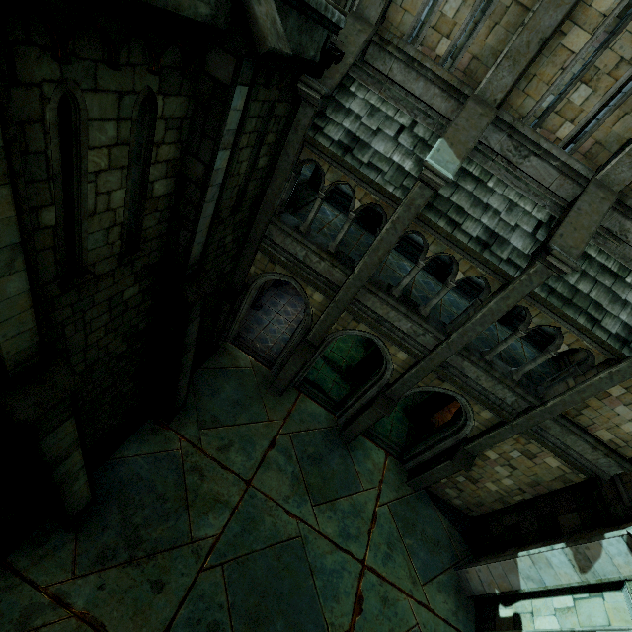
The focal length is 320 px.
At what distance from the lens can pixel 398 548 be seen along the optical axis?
10.4m

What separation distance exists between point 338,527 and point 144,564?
5.45m

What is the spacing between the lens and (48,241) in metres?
3.80

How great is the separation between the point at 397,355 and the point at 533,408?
396 cm

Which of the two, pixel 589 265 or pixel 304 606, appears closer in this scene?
pixel 589 265

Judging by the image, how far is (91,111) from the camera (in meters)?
3.30

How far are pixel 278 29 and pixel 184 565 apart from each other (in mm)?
10858

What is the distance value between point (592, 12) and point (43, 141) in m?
9.21

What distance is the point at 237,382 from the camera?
11789 millimetres

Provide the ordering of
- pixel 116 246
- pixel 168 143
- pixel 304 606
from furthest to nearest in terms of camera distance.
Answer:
1. pixel 304 606
2. pixel 116 246
3. pixel 168 143

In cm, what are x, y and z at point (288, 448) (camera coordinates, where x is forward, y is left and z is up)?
(1099, 94, -462)

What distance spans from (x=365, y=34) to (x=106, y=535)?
1286 cm

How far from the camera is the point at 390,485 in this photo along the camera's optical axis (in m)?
11.9

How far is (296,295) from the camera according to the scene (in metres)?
17.2

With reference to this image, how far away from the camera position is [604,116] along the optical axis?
21.4 ft

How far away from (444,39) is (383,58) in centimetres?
131

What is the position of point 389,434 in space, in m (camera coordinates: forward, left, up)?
(13.70, -3.19, -5.16)

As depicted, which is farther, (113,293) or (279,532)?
(279,532)

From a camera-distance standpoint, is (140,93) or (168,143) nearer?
(140,93)

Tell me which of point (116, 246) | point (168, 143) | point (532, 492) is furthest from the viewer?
point (532, 492)

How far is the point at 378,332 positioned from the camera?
9.50 m

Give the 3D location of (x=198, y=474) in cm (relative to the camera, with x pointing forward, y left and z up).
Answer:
(921, 341, -462)

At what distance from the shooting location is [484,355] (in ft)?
29.6
